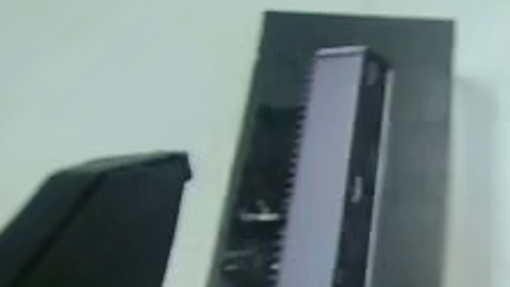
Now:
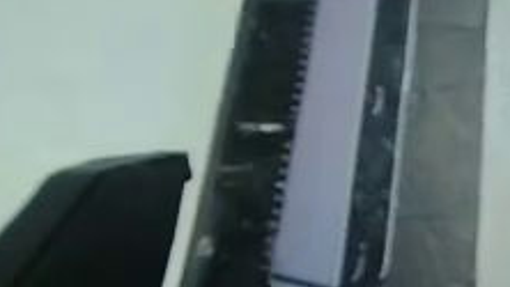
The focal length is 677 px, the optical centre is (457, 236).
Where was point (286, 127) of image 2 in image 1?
[280, 216]
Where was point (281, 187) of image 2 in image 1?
[275, 267]
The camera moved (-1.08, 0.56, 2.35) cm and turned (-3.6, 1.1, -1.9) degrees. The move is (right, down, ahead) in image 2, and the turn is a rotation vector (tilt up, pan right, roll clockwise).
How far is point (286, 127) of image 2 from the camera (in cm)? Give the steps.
Same point in image 1: (280, 216)
Lens distortion: small
Corrected for the turn = (280, 216) rotated by (3.6, -1.1, 1.9) degrees = (267, 167)
Parallax in y = 167 - 127 = 40 px
Pixels from centre = 167 - 236 = -69 px
Depth = (focal length * move down - pixels from centre * move ahead) / parallax = (677 * 0.56 - (-69) * 2.35) / 40 = (379.12 - (-162.15)) / 40 = 541.27 / 40 = 13.5 cm
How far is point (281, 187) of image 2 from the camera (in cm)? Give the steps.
Same point in image 1: (275, 267)
Lens distortion: small
Corrected for the turn = (275, 267) rotated by (3.6, -1.1, 1.9) degrees = (261, 218)
Parallax in y = 218 - 187 = 31 px
Pixels from centre = 218 - 236 = -18 px
Depth = (focal length * move down - pixels from centre * move ahead) / parallax = (677 * 0.56 - (-18) * 2.35) / 31 = (379.12 - (-42.3)) / 31 = 421.42 / 31 = 13.6 cm
